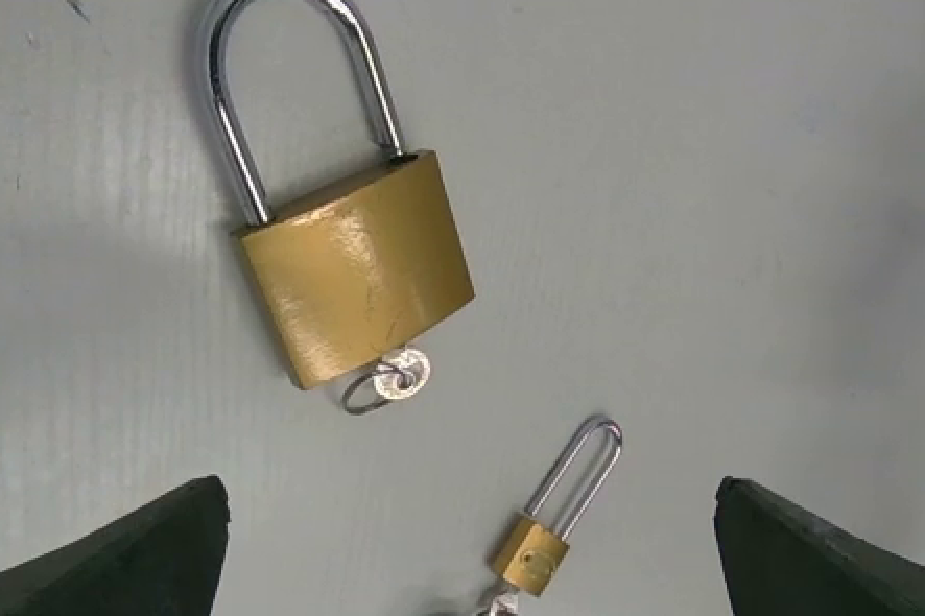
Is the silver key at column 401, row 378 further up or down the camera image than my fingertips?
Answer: The silver key at column 401, row 378 is further up in the camera image.
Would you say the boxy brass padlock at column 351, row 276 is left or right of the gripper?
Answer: I'd say left.
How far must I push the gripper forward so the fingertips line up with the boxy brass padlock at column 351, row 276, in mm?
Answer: It's 94 mm.
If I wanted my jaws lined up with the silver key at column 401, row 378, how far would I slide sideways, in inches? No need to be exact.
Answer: I'd say 1 in to the left.
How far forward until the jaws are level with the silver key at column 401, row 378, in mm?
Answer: 99 mm from the fingertips.
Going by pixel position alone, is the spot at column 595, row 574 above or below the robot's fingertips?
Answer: The spot at column 595, row 574 appears below the robot's fingertips in the frame.
